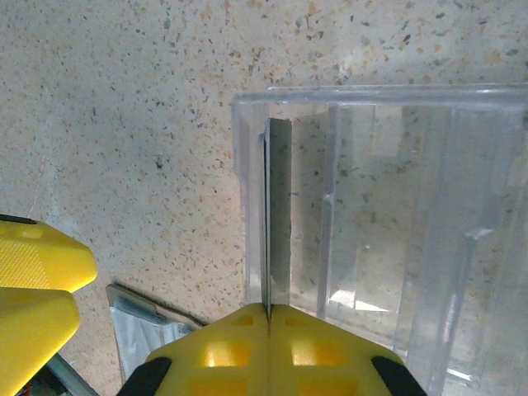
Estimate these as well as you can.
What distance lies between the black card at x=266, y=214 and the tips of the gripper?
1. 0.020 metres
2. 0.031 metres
2
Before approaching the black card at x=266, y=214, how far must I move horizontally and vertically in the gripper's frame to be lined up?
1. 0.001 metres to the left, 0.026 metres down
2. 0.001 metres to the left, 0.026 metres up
2
